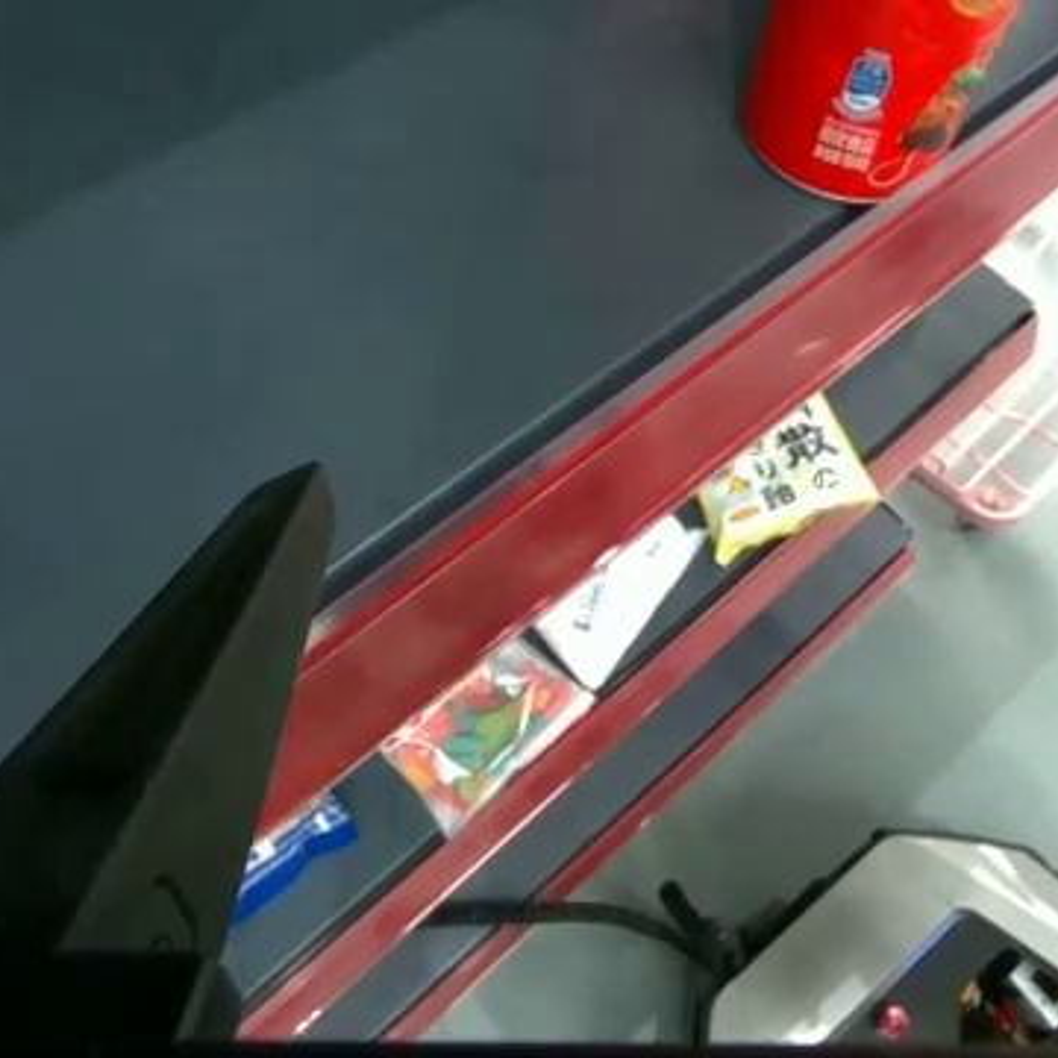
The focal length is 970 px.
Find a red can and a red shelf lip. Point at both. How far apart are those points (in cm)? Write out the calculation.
Red can: at (871, 63), depth ~ 24.8 cm
Red shelf lip: at (468, 586), depth ~ 24.3 cm
Difference in the image plane ~ 17.0 cm
Depth difference = 24.8 - 24.3 = 0.5 cm
Straight-line distance = sqrt(difference in the image plane**2 + depth difference**2) = sqrt(17.0**2 + 0.5**2) = 17.0 cm
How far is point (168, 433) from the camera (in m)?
0.24
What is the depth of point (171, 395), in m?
0.24
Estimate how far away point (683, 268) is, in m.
0.27
